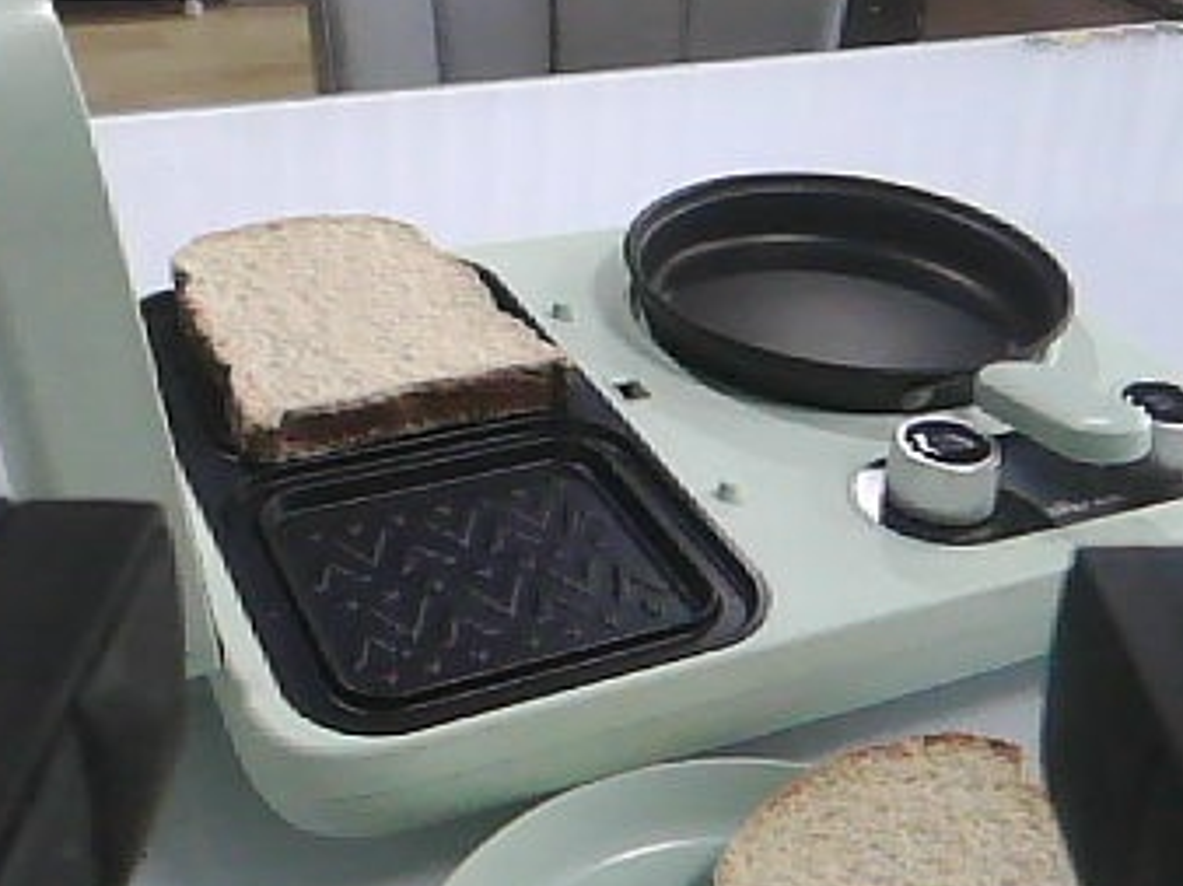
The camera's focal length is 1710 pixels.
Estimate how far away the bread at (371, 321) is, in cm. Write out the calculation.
Real span ≈ 10.0 cm
Endpoints: (203, 356), (492, 297)
Span in pixels = √((492 − 203)² + (356 − 297)²) = 295 px
Distance from the camera = focal length × real span ÷ span in pixels = 1710 × 10.0 ÷ 295 = 58.0 cm
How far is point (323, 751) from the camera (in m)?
0.416
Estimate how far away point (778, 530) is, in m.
0.509
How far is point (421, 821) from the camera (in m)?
0.437
